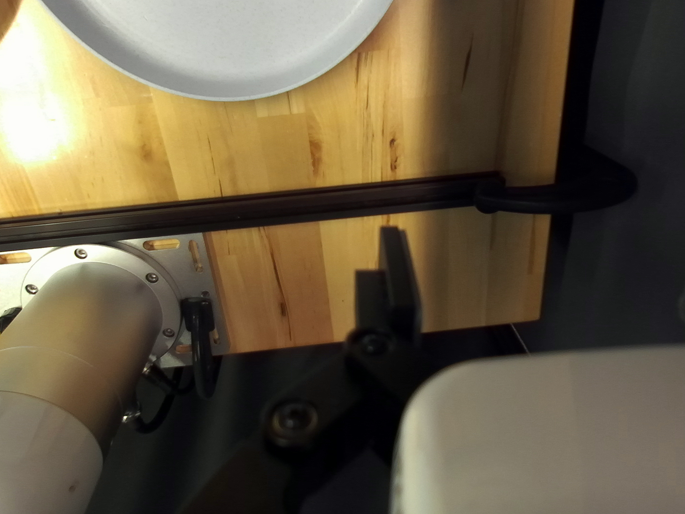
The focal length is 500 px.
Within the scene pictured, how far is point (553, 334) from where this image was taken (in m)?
0.556

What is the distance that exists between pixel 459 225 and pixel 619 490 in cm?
36.6

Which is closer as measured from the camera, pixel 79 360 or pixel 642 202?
pixel 79 360

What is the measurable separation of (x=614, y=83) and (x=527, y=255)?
0.543 feet

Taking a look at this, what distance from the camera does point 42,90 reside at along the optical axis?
346mm

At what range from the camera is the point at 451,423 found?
2.75 inches

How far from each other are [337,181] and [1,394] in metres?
0.253

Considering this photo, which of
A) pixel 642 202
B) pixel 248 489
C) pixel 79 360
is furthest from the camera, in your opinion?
pixel 642 202

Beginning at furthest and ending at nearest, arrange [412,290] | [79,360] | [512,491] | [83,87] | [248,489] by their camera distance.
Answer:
[83,87] > [79,360] > [412,290] > [248,489] > [512,491]

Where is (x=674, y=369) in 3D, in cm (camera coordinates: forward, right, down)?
(7.5, 4.9, 1.7)

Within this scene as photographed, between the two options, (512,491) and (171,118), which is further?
(171,118)

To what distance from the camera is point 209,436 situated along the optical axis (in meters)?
0.516

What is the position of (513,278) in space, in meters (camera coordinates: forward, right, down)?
(0.444, 0.151, 0.019)

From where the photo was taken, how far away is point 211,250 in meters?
0.409

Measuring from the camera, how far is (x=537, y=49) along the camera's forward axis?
353mm

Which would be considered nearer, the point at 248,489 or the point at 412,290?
the point at 248,489

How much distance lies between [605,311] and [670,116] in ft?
0.610

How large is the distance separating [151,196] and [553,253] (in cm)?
37.2

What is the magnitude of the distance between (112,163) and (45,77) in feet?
0.227

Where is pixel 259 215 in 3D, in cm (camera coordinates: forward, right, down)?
(38.4, -6.4, -3.2)

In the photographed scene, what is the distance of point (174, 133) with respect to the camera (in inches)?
14.38

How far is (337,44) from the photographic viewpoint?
0.331 metres

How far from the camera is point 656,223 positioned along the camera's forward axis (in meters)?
0.409
